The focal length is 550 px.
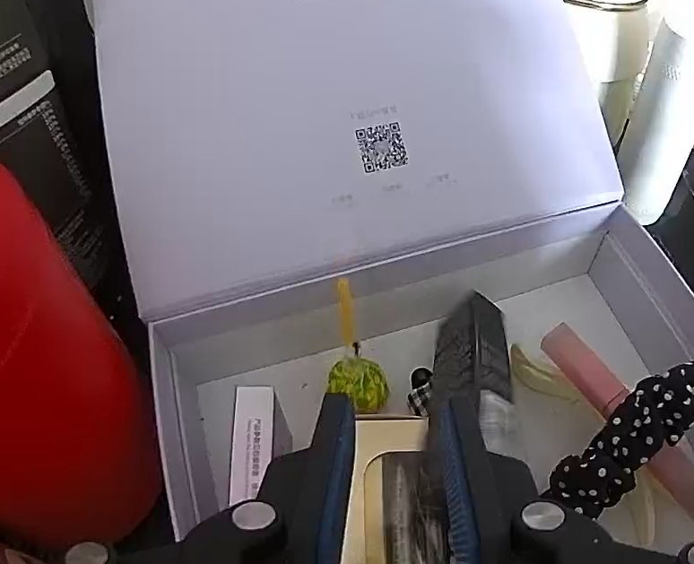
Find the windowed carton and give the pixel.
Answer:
[385,558]

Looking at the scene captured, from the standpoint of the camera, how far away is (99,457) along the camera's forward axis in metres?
0.17

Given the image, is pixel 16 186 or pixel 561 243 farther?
pixel 561 243

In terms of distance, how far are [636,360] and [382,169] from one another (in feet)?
0.51

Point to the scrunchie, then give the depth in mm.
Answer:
(637, 424), 177 mm

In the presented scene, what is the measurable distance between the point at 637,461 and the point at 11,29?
0.943ft

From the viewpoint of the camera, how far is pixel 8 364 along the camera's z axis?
125 millimetres

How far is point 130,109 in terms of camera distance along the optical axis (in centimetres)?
20.9

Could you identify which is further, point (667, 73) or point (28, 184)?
point (667, 73)

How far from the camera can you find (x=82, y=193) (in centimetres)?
23.0

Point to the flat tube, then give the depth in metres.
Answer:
[673,468], 0.179 metres

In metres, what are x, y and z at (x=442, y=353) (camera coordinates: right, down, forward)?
(0.042, 0.032, 0.238)

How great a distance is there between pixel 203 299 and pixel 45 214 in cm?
8.6

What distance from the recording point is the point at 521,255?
245 millimetres

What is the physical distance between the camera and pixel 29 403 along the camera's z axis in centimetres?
13.5

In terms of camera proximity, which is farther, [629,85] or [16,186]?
[629,85]

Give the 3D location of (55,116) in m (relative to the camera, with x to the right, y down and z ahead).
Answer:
(-0.124, -0.068, 0.201)

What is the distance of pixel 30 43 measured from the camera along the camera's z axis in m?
0.18

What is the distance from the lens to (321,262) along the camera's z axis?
21.7cm
